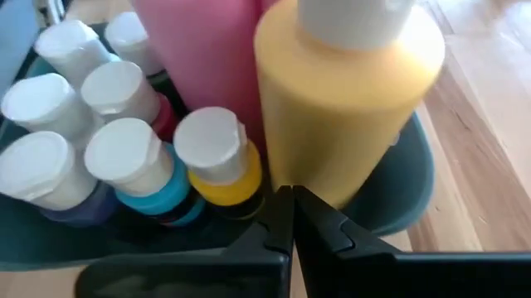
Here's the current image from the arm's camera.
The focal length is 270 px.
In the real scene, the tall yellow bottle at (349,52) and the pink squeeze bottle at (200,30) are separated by 6.1cm, point to point.
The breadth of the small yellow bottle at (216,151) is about 3.3cm.
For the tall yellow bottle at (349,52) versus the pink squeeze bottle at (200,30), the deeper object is the pink squeeze bottle.
